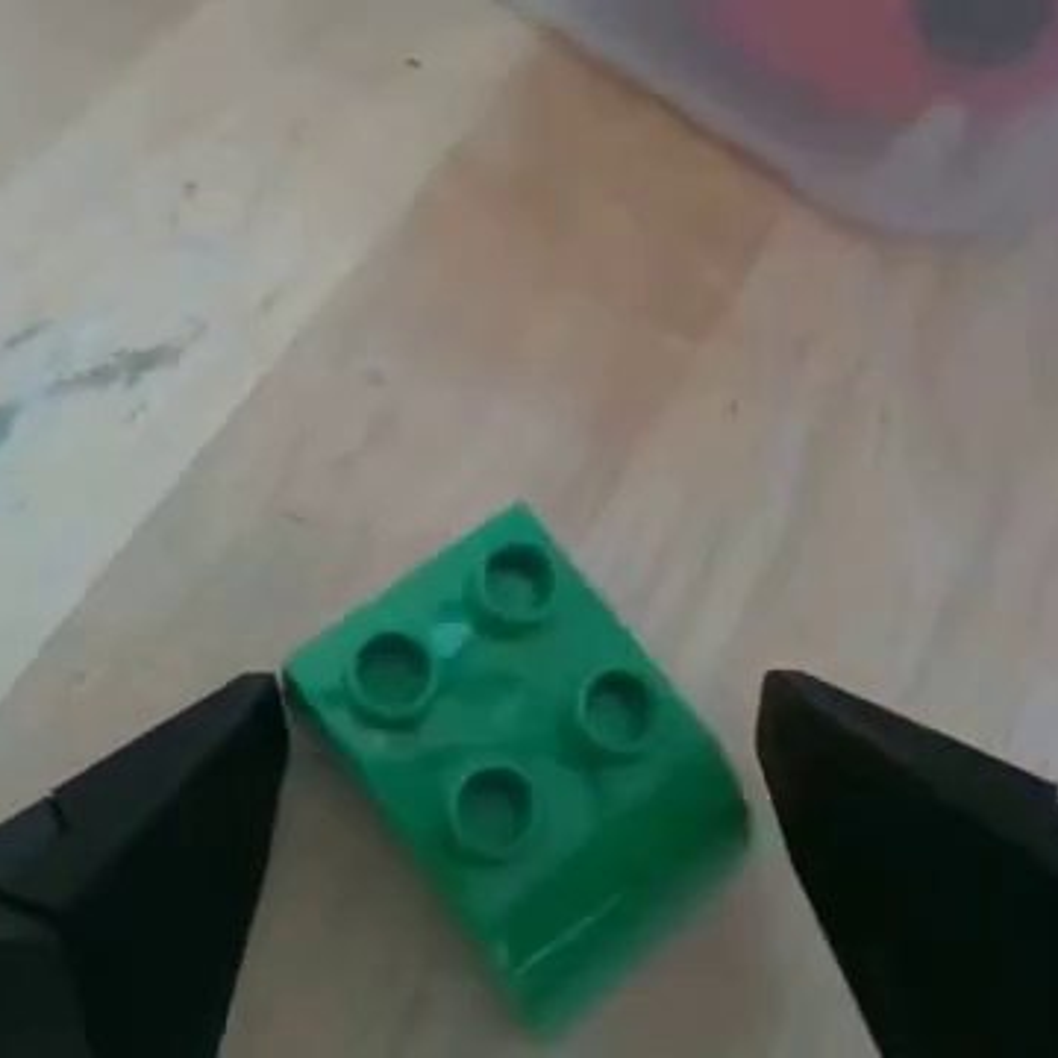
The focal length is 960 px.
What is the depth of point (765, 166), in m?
0.125
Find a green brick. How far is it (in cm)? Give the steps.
Position in the image: (518, 753)
Edge pixels: (394, 583), (662, 937)
Span in pixels = sqrt((662 - 394)^2 + (937 - 583)^2) = 444 px
Physical span ≈ 4.5 cm
Depth = focal length * physical span / span in pixels = 960 * 4.5 / 444 = 9.7 cm
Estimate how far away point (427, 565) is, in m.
0.096
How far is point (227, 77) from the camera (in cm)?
11.8
